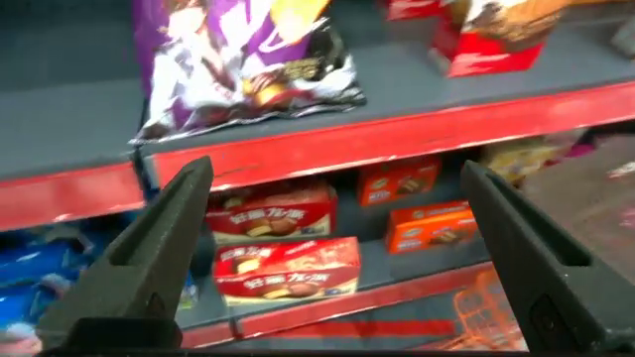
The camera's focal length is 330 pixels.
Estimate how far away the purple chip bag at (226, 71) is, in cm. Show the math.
True size ≈ 17.4 cm
Edge pixels: (142, 71), (354, 71)
Size in the image = 354 - 142 = 212 px
Distance from the camera = focal length * true size / size in the image = 330 * 17.4 / 212 = 27.1 cm
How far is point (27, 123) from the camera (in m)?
0.304
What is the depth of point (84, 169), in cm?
27.2
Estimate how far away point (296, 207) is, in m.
0.645
